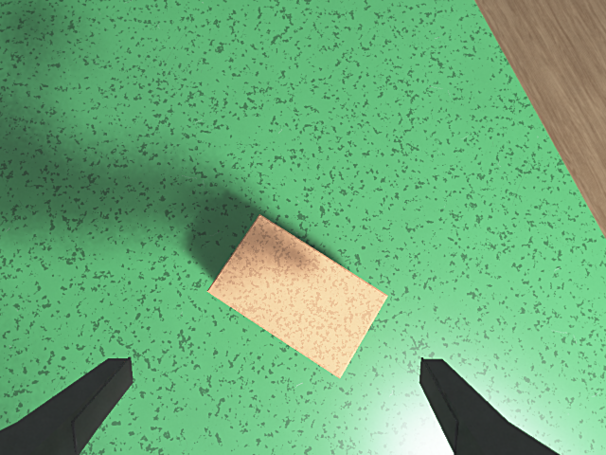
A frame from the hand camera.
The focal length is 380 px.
- Determine whether the spot at pixel x=318, y=445 or the box at pixel x=298, y=295 is closer to the camera.
- the box at pixel x=298, y=295
- What's the camera depth reading for the spot at pixel x=387, y=282?
- 250 millimetres
- What's the depth of the spot at pixel x=111, y=193 in this frame?
- 259 millimetres
- From where this photo was taken, how far away is the spot at pixel x=444, y=10?
- 291 millimetres
- Distance of the spot at pixel x=329, y=70 from the lens?
- 280 millimetres
- Say the depth of the spot at pixel x=418, y=209.
- 260 millimetres
